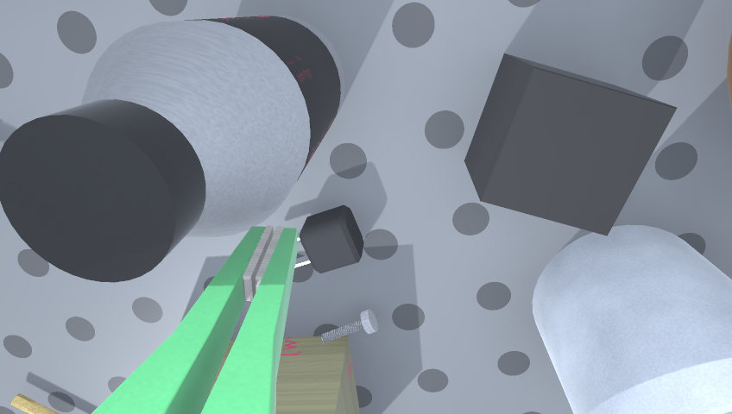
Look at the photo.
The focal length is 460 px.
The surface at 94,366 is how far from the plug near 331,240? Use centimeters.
18.2
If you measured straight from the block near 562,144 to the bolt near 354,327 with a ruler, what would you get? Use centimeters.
14.0
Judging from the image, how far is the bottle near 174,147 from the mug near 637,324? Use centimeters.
16.1
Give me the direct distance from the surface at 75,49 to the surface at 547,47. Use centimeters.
20.2
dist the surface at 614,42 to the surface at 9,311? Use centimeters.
33.8
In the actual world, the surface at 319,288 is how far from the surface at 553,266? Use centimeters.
11.7
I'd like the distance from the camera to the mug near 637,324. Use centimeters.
16.1
